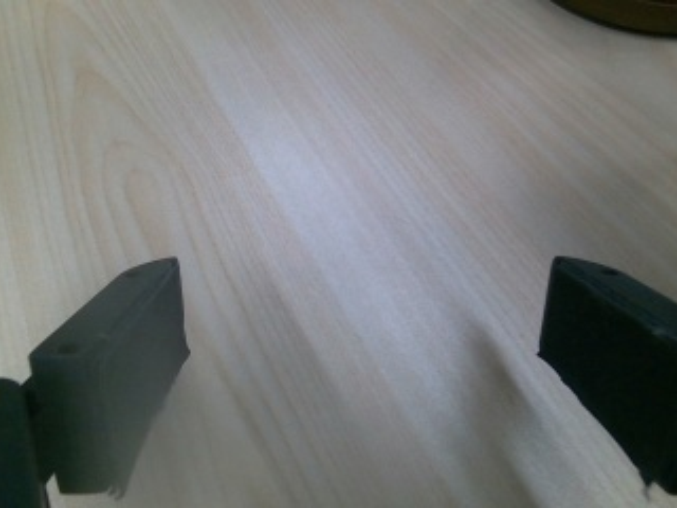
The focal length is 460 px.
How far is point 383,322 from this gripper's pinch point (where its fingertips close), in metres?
0.016

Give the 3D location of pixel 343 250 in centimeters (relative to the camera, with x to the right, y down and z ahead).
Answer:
(0.1, -0.1, 12.9)

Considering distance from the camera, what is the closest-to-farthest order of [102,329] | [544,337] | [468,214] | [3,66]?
[102,329] → [544,337] → [468,214] → [3,66]

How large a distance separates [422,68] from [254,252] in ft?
0.290

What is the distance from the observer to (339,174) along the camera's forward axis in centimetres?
14.0

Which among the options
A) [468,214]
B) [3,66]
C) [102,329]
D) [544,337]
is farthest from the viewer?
[3,66]

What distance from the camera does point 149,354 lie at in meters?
0.078

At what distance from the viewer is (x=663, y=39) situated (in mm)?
168

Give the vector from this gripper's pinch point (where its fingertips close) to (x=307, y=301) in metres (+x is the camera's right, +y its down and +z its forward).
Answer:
(-0.013, 0.006, 0.010)

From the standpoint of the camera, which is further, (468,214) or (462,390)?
(468,214)

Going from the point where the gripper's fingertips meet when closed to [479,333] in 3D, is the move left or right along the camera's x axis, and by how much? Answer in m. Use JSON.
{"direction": "right", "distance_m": 0.032}

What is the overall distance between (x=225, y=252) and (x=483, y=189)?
78mm

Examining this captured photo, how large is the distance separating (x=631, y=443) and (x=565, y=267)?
3.1 centimetres

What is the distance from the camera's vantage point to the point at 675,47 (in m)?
0.166

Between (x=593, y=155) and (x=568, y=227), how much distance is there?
0.029m

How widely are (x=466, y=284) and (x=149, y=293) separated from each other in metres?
0.082

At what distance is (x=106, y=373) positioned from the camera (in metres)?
0.064

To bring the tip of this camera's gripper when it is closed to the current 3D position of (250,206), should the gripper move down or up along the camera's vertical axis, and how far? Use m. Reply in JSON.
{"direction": "up", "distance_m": 0.020}

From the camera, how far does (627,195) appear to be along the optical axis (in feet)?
0.455

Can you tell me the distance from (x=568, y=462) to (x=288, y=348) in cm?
7.0

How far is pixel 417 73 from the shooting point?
0.522 feet

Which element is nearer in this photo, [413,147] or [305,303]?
[305,303]

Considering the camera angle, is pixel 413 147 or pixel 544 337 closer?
pixel 544 337

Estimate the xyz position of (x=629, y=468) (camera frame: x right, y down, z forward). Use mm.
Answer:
(66, 49, 107)

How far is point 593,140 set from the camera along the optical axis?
148 mm

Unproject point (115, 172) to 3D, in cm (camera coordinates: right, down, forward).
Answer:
(-6.9, -2.5, 13.9)

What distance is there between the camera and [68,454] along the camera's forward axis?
0.208 ft
